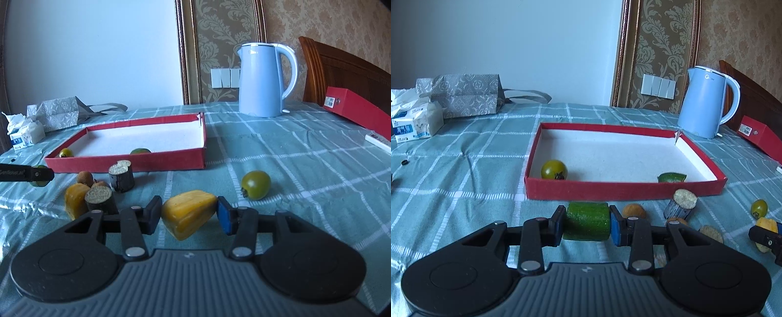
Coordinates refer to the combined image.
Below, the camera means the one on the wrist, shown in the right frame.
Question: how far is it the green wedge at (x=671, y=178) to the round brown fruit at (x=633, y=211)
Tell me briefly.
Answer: Just about 3.7 in.

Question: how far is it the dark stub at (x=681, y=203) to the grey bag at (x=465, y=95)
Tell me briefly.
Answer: Just about 22.5 in.

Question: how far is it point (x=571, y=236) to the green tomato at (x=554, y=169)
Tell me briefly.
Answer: Just about 4.6 in.

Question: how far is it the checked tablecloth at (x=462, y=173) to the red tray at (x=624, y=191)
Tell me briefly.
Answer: Just about 9.4 in.

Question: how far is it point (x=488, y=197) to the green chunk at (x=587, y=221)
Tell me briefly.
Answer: Just about 6.2 in.

